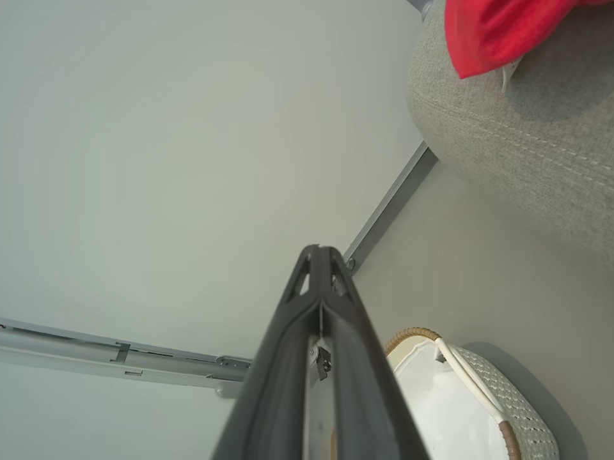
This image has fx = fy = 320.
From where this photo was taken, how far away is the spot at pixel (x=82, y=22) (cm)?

45.7 cm.

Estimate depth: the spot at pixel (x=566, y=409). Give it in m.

0.375 m.

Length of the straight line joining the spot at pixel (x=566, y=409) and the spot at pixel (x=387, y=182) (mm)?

491 mm.

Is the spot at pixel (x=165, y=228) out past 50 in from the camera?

No.

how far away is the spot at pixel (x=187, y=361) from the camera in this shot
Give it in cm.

85.3 cm.

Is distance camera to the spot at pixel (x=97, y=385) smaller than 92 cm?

Yes.

